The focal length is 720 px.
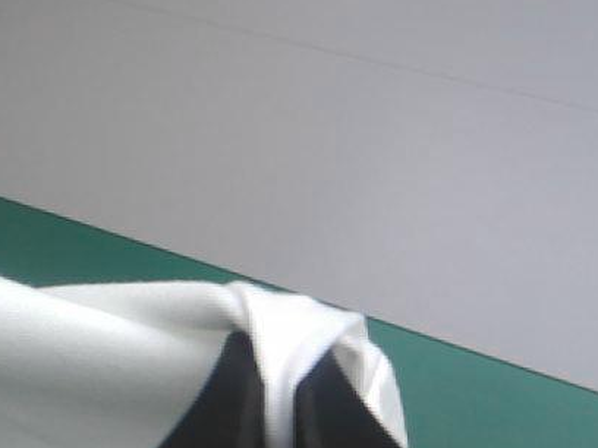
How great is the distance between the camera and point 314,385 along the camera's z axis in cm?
9.9

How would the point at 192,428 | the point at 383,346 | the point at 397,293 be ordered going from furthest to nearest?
1. the point at 397,293
2. the point at 383,346
3. the point at 192,428

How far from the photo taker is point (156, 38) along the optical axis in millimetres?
2366

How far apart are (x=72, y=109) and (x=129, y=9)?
59.6 centimetres

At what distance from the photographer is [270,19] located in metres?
2.49

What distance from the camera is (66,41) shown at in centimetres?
232.7

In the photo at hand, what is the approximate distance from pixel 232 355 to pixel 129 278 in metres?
0.58

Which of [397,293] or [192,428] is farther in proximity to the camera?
[397,293]

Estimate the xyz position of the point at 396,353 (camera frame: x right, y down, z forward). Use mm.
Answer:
(83, 111, 631)

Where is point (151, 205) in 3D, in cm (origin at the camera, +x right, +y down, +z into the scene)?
(-37.0, -4.6, 179.9)

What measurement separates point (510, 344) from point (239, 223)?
67.7cm

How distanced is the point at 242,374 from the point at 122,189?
5.887 ft

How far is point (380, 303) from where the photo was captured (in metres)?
1.62

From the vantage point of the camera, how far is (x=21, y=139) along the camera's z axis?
1965 millimetres

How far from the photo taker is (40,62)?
7.331 feet

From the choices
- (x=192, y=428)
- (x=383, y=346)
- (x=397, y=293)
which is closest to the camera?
(x=192, y=428)

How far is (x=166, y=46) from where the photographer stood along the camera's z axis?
2.33m

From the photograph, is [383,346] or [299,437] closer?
[299,437]

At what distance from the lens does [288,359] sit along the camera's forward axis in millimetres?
106

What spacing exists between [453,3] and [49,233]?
2.27 m

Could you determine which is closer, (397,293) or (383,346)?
(383,346)

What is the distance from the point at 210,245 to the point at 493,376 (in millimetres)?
1157

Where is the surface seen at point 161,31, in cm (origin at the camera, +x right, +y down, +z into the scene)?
(-46.2, -65.0, 239.8)
